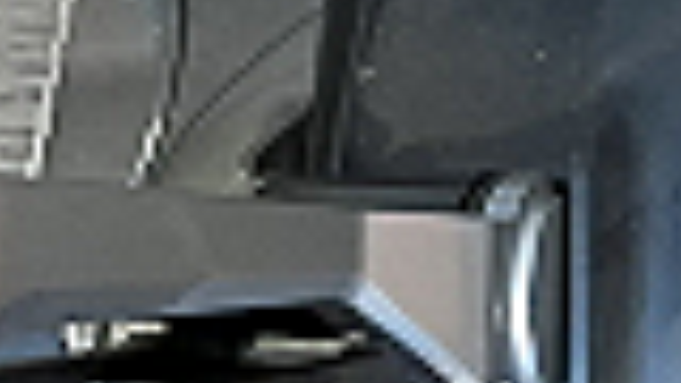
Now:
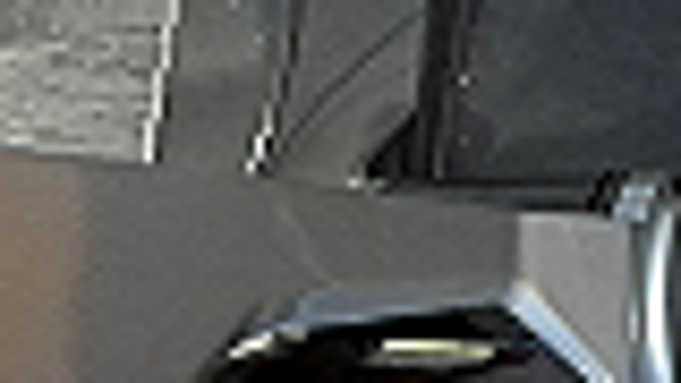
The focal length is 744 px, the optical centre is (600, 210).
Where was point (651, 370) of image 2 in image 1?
[514, 362]
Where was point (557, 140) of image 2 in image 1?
[451, 139]
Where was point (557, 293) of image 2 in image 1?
[403, 291]
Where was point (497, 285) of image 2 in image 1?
[337, 282]
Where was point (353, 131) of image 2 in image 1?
[249, 126]
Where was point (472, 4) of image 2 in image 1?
[373, 2]
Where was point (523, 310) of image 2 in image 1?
[368, 307]
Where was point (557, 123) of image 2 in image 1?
[452, 122]
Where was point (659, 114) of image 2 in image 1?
[550, 116]
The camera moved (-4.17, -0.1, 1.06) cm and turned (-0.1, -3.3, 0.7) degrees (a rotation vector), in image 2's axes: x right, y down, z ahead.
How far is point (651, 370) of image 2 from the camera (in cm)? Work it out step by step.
In image 1: (514, 362)
Lens distortion: small
With the camera's turn undone = (514, 362) rotated by (0.1, 3.3, -0.7) degrees = (559, 361)
Parallax in x = 559 - 651 = -92 px
Pixels from centre = 559 - 600 = -41 px
Depth = (focal length * move right - pixels from centre * move ahead) / parallax = (744 * (-4.17) - (-41) * 1.06) / (-92) = (-3102.48 - (-43.46)) / (-92) = -3059.02 / (-92) = 33.3 cm
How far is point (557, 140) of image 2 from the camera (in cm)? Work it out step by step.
In image 1: (451, 139)
Lens distortion: small
With the camera's turn undone = (451, 139) rotated by (0.1, 3.3, -0.7) degrees = (494, 140)
Parallax in x = 494 - 557 = -63 px
Pixels from centre = 494 - 600 = -106 px
Depth = (focal length * move right - pixels from centre * move ahead) / parallax = (744 * (-4.17) - (-106) * 1.06) / (-63) = (-3102.48 - (-112.36)) / (-63) = -2990.12 / (-63) = 47.5 cm
